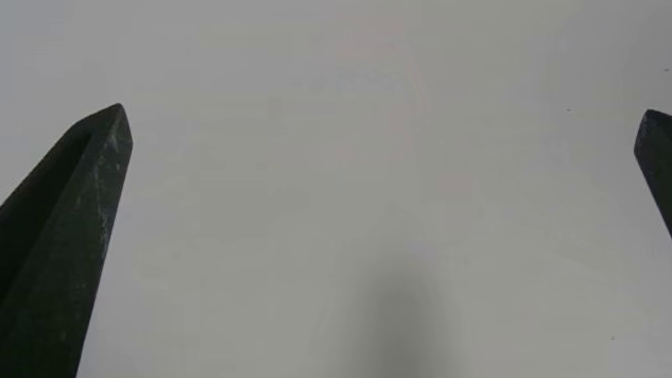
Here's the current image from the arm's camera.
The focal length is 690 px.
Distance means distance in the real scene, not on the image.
Question: Please determine how far apart point column 168, row 170 and point column 499, row 106 are.
Answer: 11.7 cm

Question: 40 cm — is point column 282, row 110 closer than that to the camera?
Answer: yep

Question: What is the distance between the camera and point column 561, row 116?
Answer: 23.0 cm

Question: Tell me the distance between the camera and point column 168, row 170.
Answer: 23.9 cm

Question: Does point column 84, row 147 lie farther from the camera than point column 193, row 329?
Answer: nope

